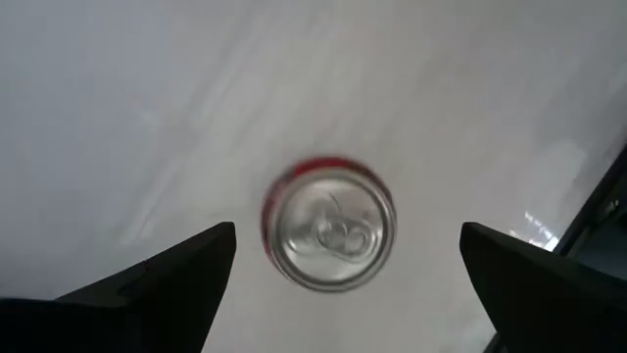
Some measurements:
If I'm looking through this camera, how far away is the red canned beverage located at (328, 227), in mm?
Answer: Roughly 262 millimeters
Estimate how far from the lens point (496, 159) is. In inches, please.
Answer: Roughly 10.5 inches
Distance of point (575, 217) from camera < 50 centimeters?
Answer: Yes
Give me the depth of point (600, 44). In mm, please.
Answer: Roughly 263 millimeters
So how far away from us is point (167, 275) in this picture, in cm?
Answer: Roughly 6.8 centimeters
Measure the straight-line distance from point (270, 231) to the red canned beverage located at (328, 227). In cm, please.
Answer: Roughly 4.7 centimeters
